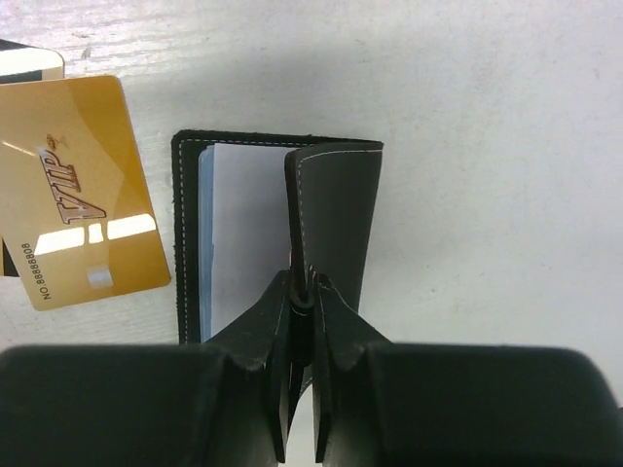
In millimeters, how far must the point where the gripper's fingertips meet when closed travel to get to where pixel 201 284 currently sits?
48

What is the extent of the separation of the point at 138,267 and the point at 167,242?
0.016m

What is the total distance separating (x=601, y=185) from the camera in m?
0.209

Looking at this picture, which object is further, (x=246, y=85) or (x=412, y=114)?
(x=412, y=114)

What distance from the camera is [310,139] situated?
0.520 ft

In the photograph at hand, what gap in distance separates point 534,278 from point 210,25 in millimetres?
212

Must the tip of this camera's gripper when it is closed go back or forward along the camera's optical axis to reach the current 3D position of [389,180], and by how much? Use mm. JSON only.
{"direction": "forward", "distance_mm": 25}

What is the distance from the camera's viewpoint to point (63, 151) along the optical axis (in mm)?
137

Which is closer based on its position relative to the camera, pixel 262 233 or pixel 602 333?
pixel 262 233

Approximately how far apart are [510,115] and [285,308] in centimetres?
14.7

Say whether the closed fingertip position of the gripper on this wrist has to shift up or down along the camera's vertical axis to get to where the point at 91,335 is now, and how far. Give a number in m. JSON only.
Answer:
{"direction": "down", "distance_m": 0.026}

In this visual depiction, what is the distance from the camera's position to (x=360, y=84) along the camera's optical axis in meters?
0.156

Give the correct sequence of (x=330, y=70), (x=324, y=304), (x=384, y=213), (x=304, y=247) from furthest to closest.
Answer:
(x=384, y=213), (x=330, y=70), (x=304, y=247), (x=324, y=304)

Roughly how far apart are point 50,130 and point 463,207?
0.588ft

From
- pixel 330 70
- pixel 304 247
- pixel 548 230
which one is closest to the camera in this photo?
pixel 304 247

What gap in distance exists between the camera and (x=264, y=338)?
0.082 meters

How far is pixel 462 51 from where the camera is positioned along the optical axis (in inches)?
6.39

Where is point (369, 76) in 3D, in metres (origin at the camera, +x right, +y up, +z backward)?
(0.024, 0.064, -0.156)

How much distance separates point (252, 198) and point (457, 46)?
0.108 m

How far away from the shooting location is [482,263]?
206 mm

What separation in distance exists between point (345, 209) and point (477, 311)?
0.395 ft

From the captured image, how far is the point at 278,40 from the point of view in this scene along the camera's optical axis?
0.143m

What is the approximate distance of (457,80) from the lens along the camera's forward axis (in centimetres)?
16.6

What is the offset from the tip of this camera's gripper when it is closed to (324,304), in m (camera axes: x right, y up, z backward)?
(0.007, -0.001, 0.043)

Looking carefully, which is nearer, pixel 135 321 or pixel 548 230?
pixel 135 321

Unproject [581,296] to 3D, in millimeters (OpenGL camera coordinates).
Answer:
(170, -40, -237)

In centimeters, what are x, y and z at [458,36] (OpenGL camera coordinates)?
(6.2, 8.2, -16.0)
